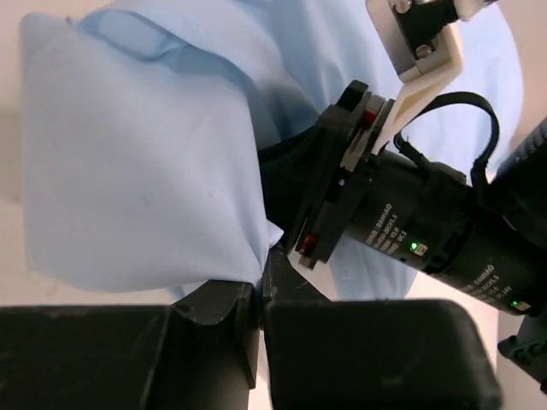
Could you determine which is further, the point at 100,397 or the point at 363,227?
the point at 363,227

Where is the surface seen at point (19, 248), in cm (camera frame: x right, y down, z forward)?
(-21.5, 3.2, 27.7)

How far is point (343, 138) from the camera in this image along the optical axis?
156 millimetres

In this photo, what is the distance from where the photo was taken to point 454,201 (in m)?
0.17

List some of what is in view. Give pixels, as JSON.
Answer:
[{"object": "pillowcase", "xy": [137, 171]}]

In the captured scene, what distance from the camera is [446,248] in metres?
0.17

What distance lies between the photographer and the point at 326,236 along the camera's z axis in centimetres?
18.2

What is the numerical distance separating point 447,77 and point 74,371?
0.16 metres

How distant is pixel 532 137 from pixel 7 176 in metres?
0.36

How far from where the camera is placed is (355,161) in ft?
0.52

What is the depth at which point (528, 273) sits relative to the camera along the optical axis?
0.16 m

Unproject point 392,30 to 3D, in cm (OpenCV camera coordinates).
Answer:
(4.9, -7.5, 13.8)

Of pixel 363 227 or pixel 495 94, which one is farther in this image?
pixel 495 94

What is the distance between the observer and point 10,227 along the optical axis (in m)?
0.28

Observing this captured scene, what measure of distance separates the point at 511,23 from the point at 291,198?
61.8cm

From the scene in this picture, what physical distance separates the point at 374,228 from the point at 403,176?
0.03 metres

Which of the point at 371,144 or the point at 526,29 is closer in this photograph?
the point at 371,144

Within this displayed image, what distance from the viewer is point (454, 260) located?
173 mm
